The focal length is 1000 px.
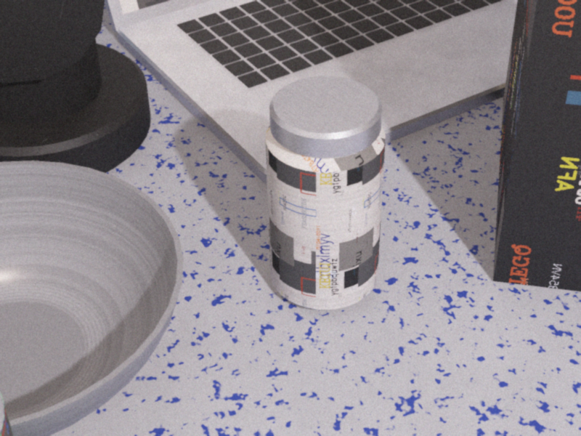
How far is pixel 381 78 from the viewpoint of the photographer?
0.722m

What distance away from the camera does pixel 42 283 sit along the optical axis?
56.7 centimetres

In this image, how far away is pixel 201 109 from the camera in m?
0.694

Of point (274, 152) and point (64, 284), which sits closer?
point (274, 152)

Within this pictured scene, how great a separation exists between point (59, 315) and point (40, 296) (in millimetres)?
20

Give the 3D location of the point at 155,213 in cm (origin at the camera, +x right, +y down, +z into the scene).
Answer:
(-7.2, -0.3, 53.3)

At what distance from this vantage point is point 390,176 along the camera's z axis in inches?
25.60

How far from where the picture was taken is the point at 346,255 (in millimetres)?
526

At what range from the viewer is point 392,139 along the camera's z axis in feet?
2.223

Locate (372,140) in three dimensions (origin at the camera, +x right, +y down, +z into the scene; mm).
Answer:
(41, -38, 494)

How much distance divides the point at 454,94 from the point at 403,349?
0.238 m

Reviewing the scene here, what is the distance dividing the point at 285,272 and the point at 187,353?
0.068 m

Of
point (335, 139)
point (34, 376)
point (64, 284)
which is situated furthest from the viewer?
point (64, 284)

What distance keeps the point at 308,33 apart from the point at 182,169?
180 mm

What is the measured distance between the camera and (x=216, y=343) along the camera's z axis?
0.538 m

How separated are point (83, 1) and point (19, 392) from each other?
8.86 inches

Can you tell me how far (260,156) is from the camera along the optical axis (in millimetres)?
649

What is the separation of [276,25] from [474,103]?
175 millimetres

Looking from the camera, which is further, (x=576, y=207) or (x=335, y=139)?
(x=576, y=207)

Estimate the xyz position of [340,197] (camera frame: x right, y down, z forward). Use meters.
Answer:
(0.025, -0.010, 0.499)

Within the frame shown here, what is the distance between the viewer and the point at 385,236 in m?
0.604

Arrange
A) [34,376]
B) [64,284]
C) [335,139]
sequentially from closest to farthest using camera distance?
[335,139]
[34,376]
[64,284]

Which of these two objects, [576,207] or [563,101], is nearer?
[563,101]
